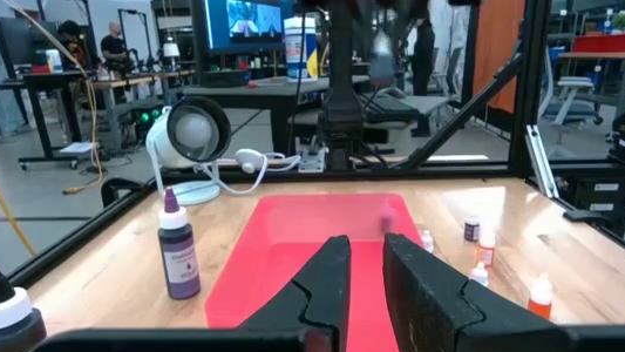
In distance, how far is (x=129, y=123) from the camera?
439.3cm

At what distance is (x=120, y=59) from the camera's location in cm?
394.5

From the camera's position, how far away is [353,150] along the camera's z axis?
2.640 ft

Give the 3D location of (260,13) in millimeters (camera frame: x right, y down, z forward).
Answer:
(-231, -731, 1715)

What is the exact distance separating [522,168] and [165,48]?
14.971 feet

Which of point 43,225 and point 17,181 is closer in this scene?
point 43,225

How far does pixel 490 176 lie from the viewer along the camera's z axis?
793mm

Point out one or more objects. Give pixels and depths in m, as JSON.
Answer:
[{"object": "purple bottle", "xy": [177, 244], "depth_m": 0.394}]

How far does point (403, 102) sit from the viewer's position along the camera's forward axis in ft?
4.242

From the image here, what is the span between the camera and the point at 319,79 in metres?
1.438

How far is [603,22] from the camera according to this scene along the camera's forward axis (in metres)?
3.838

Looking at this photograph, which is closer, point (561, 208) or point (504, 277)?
point (504, 277)

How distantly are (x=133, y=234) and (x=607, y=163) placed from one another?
0.928m

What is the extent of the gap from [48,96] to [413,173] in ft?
15.595

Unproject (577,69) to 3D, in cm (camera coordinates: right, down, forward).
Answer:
(256.9, -102.9, 355.0)

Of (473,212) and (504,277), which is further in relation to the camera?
(473,212)

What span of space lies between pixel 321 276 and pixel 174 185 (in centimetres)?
73.3

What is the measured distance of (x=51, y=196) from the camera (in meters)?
3.228
